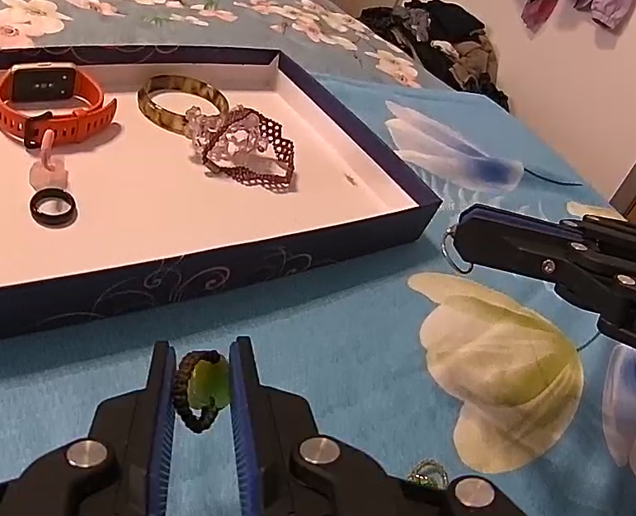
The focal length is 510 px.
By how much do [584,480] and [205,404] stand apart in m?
0.222

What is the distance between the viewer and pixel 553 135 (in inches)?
62.45

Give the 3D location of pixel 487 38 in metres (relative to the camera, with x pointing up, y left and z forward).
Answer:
(0.770, -0.657, 1.665)

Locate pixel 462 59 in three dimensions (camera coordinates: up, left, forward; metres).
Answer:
(0.657, -0.523, 1.608)

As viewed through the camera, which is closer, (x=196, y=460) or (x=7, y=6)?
(x=196, y=460)

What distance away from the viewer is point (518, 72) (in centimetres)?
163.7

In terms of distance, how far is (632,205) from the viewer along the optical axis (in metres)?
1.425

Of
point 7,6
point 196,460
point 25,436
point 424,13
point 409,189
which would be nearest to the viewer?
point 25,436

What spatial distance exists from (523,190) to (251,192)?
0.918 feet

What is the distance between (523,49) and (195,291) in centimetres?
175.9

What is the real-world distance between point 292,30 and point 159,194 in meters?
0.652

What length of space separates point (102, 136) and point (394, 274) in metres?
0.184

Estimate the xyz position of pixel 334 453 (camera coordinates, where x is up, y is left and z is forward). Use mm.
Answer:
(-33, -4, 83)

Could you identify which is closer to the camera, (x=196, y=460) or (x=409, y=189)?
(x=196, y=460)

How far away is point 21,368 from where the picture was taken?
158mm

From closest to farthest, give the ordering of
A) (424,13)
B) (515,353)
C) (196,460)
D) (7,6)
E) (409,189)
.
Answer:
(196,460), (515,353), (409,189), (7,6), (424,13)

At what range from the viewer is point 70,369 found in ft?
0.550

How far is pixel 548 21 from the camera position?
4.877 feet

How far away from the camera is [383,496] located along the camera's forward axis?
7.3 centimetres

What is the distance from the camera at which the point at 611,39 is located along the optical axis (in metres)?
1.333

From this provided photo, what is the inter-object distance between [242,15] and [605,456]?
0.802 m

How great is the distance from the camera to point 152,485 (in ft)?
0.246

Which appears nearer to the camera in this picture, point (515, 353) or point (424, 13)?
point (515, 353)
